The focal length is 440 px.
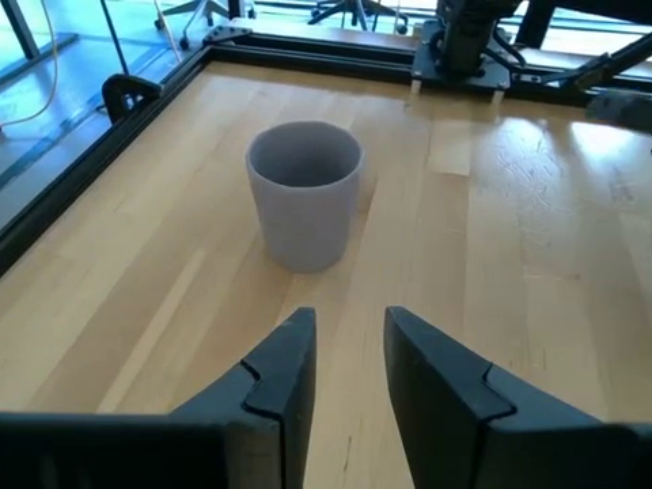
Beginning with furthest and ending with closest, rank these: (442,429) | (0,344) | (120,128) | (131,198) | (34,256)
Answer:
1. (120,128)
2. (131,198)
3. (34,256)
4. (0,344)
5. (442,429)

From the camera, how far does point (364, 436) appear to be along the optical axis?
0.29 m

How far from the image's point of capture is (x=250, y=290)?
36.7 cm

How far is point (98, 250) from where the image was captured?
0.39m

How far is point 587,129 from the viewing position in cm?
57.6

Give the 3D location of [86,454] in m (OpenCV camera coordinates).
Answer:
(-0.020, 0.017, 0.035)

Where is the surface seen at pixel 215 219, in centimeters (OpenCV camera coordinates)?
(-10.9, -2.5, 42.4)

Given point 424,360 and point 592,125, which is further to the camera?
point 592,125

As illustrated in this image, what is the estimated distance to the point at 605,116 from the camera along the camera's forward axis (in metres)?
0.32

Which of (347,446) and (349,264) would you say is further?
(349,264)

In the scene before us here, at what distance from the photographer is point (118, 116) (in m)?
0.57

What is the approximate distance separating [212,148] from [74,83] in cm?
244.1

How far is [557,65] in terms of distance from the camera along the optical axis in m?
0.64

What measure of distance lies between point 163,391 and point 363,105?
447 millimetres

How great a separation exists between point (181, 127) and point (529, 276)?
423mm

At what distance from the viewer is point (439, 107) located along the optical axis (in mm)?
599

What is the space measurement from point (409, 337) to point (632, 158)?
0.57 metres

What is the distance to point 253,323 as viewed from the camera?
0.34 m

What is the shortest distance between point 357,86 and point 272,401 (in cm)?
62.7

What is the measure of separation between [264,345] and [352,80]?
621 millimetres

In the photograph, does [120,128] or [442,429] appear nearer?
[442,429]

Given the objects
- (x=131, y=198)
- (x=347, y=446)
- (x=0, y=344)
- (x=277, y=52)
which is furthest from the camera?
(x=277, y=52)

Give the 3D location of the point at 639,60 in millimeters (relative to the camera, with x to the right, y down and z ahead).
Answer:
(373, -220, 551)
